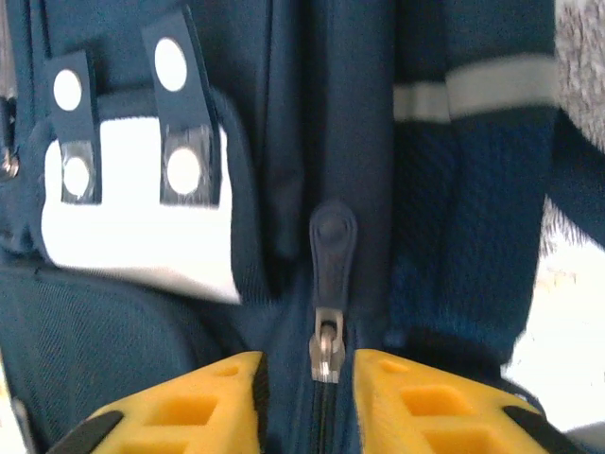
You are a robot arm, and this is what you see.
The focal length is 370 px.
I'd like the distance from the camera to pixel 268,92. The camera is 10.9cm from pixel 268,92.
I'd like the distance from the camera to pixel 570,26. The camera is 12.4cm from pixel 570,26.
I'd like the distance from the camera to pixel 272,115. The camera is 10.8cm from pixel 272,115.
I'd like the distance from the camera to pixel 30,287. The camera is 17.4cm from pixel 30,287.
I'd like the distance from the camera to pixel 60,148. The camera is 15.2cm from pixel 60,148.
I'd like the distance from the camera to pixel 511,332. The camera is 10.6cm from pixel 511,332.
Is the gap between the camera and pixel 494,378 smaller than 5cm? no
